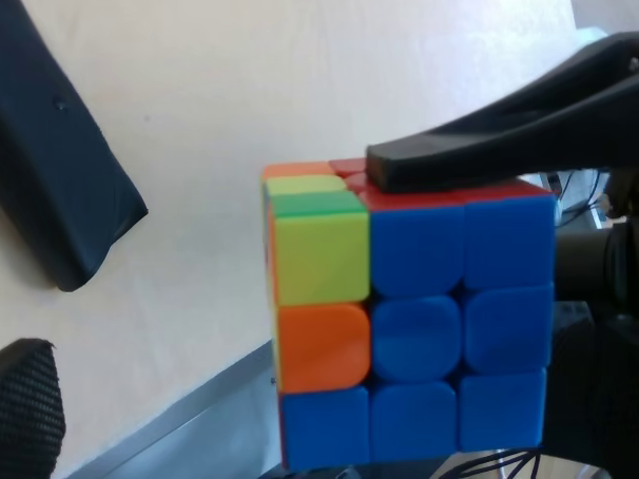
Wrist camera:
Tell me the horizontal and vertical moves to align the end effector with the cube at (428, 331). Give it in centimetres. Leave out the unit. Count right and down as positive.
2.1, -0.2
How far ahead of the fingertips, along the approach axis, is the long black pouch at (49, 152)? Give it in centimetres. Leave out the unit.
22.9
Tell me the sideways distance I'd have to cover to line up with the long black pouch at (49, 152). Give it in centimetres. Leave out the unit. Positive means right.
-13.4
